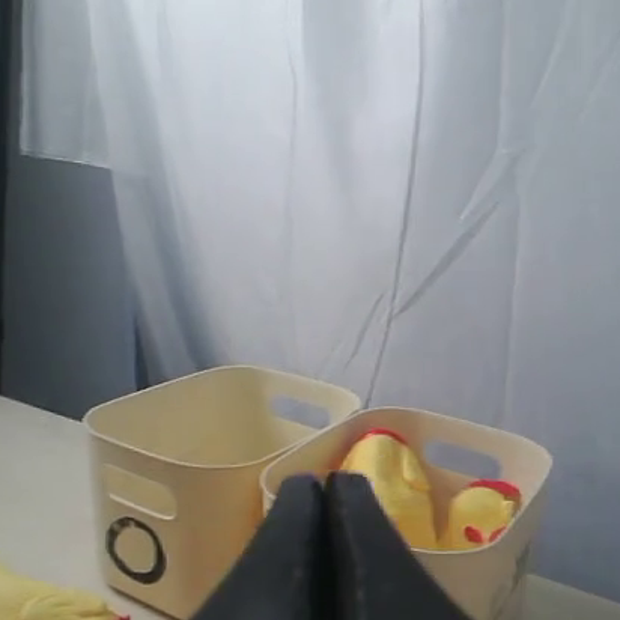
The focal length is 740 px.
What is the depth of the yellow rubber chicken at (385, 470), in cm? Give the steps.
Real size ≈ 9.9 cm
Edge pixels: (358, 440), (432, 521)
Apparent size = √((432 - 358)² + (521 - 440)²) = 110 px
Distance = focal length × real size / apparent size = 740 × 9.9 / 110 = 66.6 cm
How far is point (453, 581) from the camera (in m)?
0.464
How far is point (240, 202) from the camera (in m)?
0.966
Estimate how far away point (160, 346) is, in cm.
112.8
